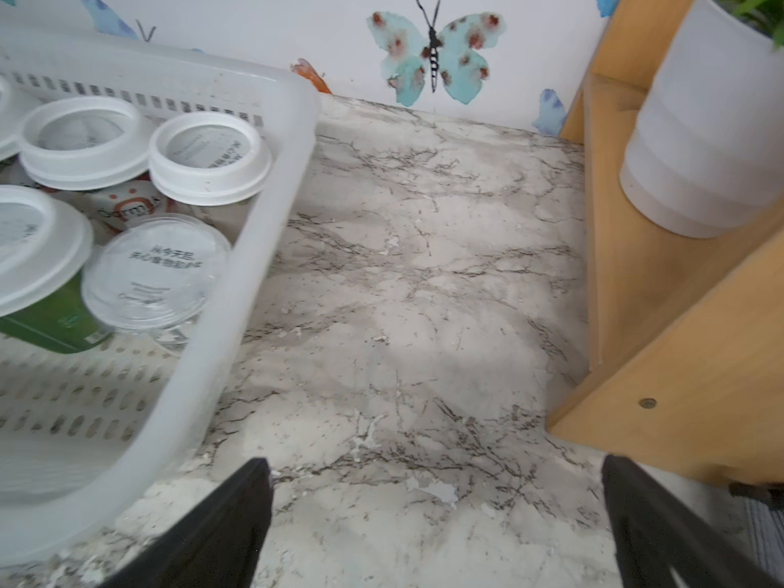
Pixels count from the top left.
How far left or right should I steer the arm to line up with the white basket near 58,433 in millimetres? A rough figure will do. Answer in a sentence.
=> The TCP must translate sideways to align with the white basket near 58,433, by 214 mm to the left.
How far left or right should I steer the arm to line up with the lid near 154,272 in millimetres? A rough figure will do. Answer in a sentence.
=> The TCP must translate sideways to align with the lid near 154,272, by 157 mm to the left.
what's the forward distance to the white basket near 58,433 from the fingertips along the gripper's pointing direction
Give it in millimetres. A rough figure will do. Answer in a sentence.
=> Only counting the approach direction, the white basket near 58,433 is forward of the fingertip plane by 77 mm.
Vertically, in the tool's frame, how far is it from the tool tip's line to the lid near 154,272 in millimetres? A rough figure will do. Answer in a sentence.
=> The vertical component of the lid near 154,272's offset from the gripper axis, in the wrist image, is 6 mm up.
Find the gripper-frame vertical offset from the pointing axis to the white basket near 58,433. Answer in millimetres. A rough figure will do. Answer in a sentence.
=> The up/down offset of the white basket near 58,433 from the tool axis, in the tool frame, is 72 mm down.
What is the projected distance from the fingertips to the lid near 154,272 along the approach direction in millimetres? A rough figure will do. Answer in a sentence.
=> Projected onto the approach axis, the distance from the fingertips to the lid near 154,272 comes to 114 mm.
